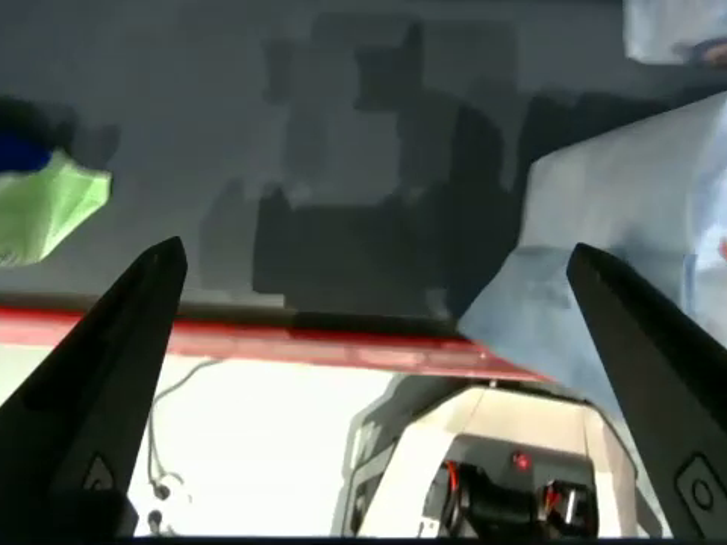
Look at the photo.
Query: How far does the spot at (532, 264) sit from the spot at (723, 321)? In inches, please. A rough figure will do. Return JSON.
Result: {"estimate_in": 3}
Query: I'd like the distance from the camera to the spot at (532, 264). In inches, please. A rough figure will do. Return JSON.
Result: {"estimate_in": 7}
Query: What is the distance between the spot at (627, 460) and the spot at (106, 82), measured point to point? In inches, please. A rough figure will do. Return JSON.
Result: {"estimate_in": 38}
